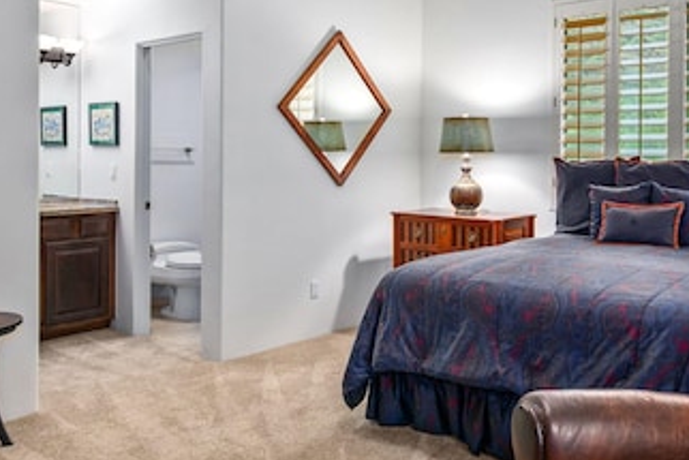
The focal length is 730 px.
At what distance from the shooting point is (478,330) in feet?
9.84

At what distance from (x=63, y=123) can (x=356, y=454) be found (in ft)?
13.7

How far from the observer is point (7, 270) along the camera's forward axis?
11.9ft

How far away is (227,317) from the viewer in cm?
456

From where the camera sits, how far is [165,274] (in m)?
5.63

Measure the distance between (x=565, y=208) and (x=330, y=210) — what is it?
1.64m

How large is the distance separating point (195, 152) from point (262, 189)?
1.79m

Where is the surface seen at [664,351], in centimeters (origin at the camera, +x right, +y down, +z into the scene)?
(110, 42, 246)

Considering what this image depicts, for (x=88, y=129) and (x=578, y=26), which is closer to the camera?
(x=578, y=26)

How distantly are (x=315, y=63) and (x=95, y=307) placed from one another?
7.49ft

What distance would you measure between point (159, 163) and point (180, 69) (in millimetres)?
866

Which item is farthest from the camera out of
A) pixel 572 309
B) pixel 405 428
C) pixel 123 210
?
pixel 123 210

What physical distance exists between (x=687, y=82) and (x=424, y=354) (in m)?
2.52

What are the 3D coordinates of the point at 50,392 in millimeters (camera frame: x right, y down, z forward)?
(-1490, 814, 4106)

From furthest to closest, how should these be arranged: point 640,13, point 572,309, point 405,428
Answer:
point 640,13
point 405,428
point 572,309

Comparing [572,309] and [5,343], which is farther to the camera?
[5,343]

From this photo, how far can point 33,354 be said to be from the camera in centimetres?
373

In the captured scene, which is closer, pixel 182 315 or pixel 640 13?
pixel 640 13

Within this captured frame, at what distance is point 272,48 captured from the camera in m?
4.66

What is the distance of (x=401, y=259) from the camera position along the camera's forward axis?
208 inches

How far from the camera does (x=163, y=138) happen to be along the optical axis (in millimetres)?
6442

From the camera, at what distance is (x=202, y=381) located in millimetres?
4216

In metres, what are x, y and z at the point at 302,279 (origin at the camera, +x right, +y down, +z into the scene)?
(-0.26, 0.31, 5.02)
